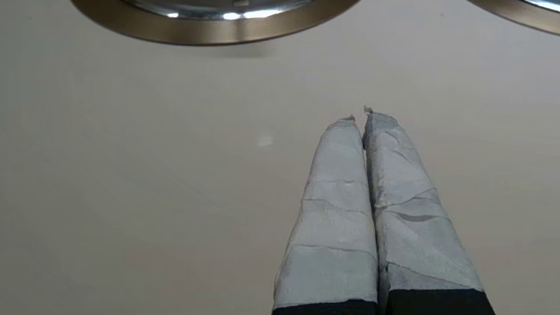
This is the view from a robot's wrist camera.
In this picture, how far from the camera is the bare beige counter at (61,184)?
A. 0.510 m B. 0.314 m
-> B
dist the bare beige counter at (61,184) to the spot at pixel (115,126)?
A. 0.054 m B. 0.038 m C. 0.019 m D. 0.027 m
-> A
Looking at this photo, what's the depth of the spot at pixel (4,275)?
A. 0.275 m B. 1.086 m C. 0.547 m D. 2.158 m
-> A
